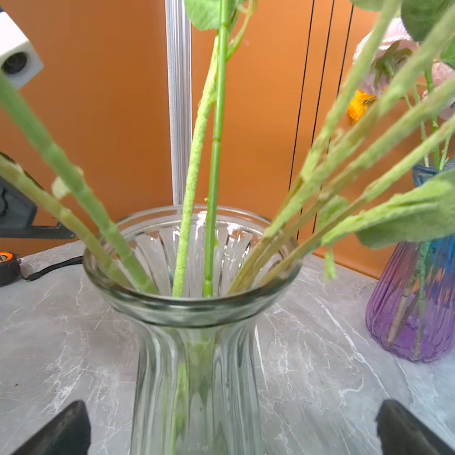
[INFO] gripper centering move for the green stem located at (227, 13): 0 millimetres to the left, 121 millimetres up
[INFO] gripper centering move for the small pink flower located at (377, 80): 194 millimetres to the right, 99 millimetres up
[INFO] claw tip to the purple vase located at (414, 307) distance: 341 millimetres
[INFO] forward distance from the gripper tips along the gripper's pointing direction to the green stem located at (227, 13): 127 millimetres
[INFO] the small pink flower located at (377, 80) along-axis offset from the jaw tips: 368 millimetres
